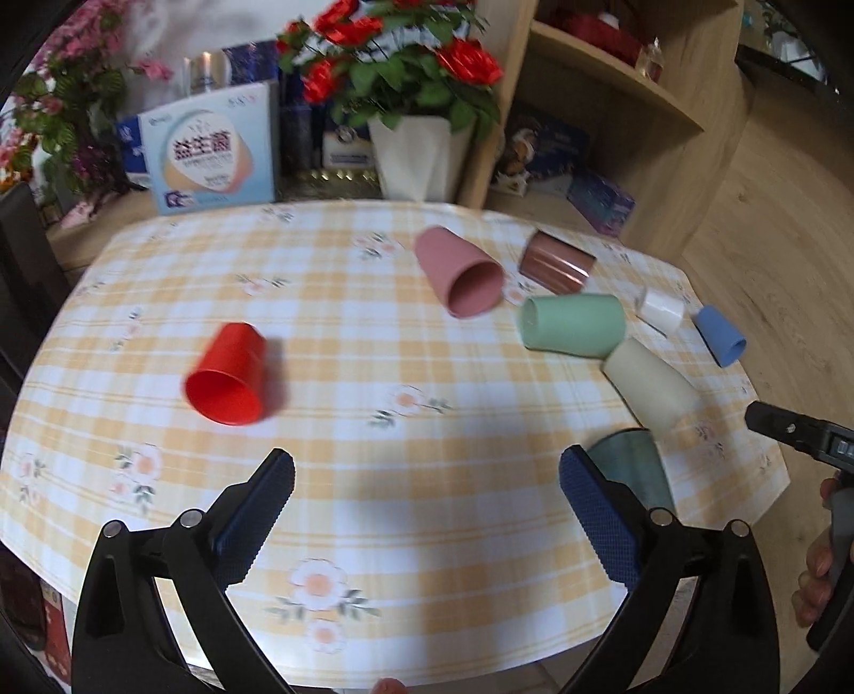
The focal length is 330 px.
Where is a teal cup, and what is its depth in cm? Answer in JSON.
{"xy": [576, 324], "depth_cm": 30.8}
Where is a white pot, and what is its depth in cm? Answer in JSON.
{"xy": [419, 157], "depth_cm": 43.6}
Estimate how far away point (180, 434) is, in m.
0.218
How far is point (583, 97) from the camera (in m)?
0.597
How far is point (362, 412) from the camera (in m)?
0.268
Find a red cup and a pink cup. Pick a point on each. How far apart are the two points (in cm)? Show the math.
Red cup: at (223, 388), depth ≈ 24.0 cm
Pink cup: at (446, 261), depth ≈ 32.8 cm
Offset in the image plane ≈ 22.8 cm
Depth offset = 32.8 - 24.0 = 8.8 cm
Distance = √(offset in the image plane² + depth offset²) = √(22.8² + 8.8²) = 24.4 cm
